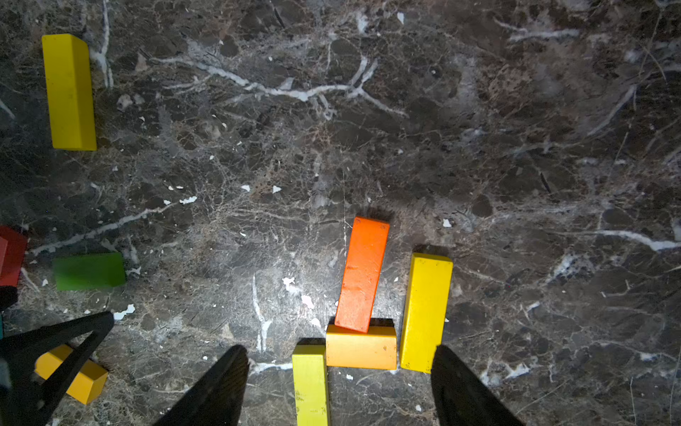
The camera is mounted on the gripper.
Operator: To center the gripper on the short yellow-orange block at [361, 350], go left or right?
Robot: That's right.
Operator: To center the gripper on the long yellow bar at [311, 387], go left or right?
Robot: That's left.
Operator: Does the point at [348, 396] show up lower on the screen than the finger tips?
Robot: Yes.
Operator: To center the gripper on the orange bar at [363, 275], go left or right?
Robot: That's right.
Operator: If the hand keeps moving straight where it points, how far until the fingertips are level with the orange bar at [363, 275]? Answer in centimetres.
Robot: About 9 centimetres along the axis.
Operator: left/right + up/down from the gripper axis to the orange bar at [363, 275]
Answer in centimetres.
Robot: Move 2 centimetres right and 4 centimetres down.
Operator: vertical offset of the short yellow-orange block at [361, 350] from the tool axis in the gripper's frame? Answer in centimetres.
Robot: Shift 10 centimetres down.
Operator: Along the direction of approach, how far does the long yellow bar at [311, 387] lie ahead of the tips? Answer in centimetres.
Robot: About 6 centimetres, forward only.
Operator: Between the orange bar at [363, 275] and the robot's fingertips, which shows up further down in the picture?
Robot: In the picture, the robot's fingertips appear further down.
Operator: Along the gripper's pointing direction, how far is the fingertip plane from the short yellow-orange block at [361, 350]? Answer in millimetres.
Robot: Roughly 72 millimetres.
